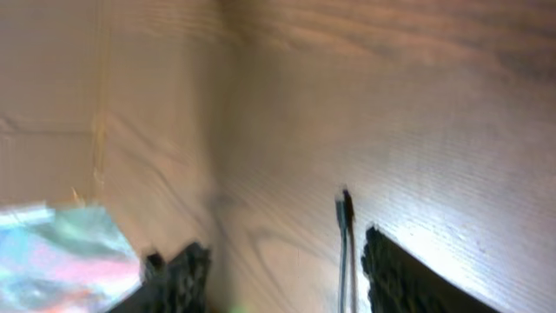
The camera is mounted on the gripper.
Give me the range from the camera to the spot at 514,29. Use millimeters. 161 mm.
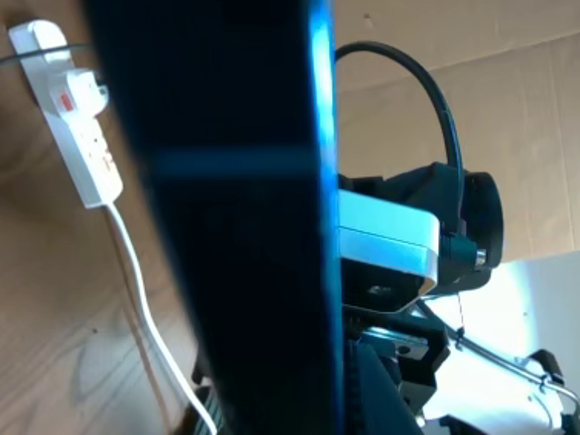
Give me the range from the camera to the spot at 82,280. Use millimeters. 551 mm.
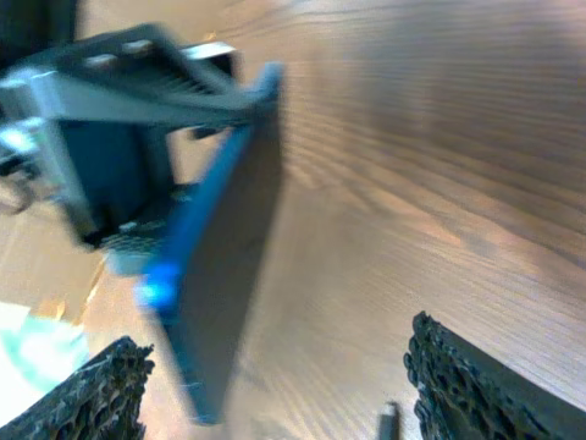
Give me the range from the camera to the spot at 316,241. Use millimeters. 366 mm.
